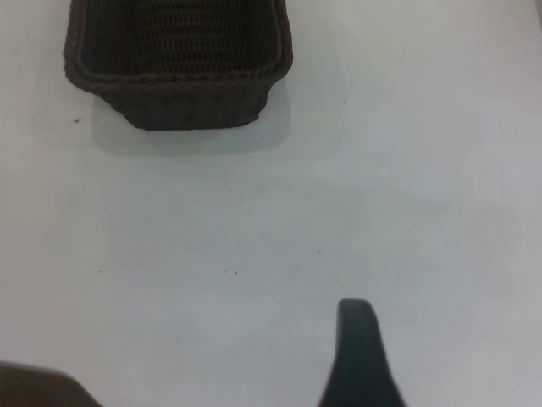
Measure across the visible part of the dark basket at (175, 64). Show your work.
Actual span ≈ 18.7 cm
Edges: (65, 65), (290, 65)
Span in pixels = 290 - 65 = 225 px
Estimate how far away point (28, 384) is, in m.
0.400
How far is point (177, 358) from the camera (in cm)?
41.6
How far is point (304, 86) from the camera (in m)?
0.573
